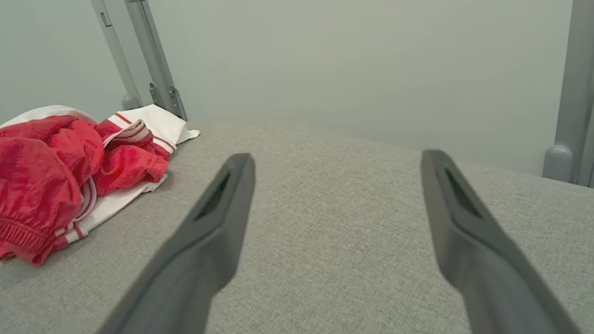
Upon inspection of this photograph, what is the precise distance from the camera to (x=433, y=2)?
2.026 feet

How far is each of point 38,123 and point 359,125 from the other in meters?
0.573

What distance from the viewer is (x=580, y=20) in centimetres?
50.8

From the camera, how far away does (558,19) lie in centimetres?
52.2

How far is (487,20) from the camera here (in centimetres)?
58.0

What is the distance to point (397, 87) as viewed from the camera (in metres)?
0.736

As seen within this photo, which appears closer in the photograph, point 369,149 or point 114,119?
point 369,149

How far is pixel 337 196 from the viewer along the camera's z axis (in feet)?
1.240

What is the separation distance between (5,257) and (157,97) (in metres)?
0.883

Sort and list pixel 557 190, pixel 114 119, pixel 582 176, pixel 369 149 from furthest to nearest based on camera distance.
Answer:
pixel 582 176
pixel 114 119
pixel 369 149
pixel 557 190

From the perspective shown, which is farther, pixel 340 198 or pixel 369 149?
pixel 369 149

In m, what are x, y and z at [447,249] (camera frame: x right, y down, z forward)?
(0.032, 0.017, 0.087)

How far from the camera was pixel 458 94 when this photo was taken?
0.670m

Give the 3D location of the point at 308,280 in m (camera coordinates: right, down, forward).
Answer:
(0.009, 0.079, 0.300)

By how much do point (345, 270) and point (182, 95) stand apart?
0.999m

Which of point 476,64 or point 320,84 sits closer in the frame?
point 476,64

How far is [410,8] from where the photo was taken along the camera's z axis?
2.121ft

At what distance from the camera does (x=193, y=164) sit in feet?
1.586

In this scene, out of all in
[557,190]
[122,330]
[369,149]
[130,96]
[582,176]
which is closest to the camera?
[122,330]

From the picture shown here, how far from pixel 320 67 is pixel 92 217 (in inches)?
21.26

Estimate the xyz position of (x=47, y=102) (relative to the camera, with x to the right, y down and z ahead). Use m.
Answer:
(-0.561, -0.146, 0.959)

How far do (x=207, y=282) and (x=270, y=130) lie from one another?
1.517ft

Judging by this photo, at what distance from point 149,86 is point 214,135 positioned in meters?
0.749
